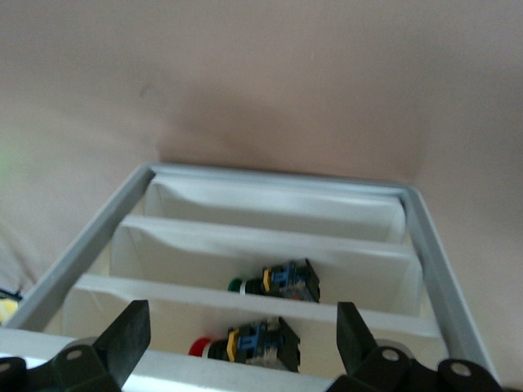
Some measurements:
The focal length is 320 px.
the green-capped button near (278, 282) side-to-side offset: 2.2 centimeters right
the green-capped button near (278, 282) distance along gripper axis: 10.3 centimeters
